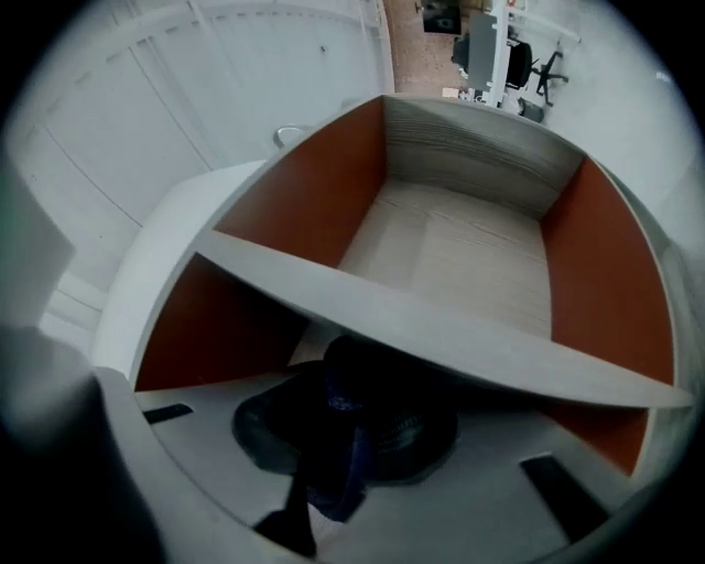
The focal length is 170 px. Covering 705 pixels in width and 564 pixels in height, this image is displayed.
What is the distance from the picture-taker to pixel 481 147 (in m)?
0.14

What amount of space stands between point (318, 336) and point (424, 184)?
26.4 centimetres

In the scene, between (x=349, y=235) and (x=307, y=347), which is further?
(x=349, y=235)

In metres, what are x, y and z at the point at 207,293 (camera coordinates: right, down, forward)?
(-0.067, 0.006, 0.063)

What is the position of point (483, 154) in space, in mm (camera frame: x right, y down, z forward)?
(168, -161, 151)

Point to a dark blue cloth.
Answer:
(344, 424)

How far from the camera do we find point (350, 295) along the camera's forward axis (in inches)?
1.36

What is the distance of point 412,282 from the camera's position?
170 millimetres

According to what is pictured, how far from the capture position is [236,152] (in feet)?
3.25

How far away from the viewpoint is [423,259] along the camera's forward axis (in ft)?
0.59

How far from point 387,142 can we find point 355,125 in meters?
0.10

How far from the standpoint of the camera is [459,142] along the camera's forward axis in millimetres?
154

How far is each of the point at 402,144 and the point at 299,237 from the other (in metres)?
0.21

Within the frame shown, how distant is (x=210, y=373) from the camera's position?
0.232 ft

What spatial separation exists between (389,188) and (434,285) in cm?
16.9

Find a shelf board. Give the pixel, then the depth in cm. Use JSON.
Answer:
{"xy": [441, 326], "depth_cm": 2.9}

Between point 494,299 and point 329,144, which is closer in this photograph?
point 329,144

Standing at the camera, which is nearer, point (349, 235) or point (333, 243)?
point (333, 243)

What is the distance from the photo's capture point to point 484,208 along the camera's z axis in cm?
19.7
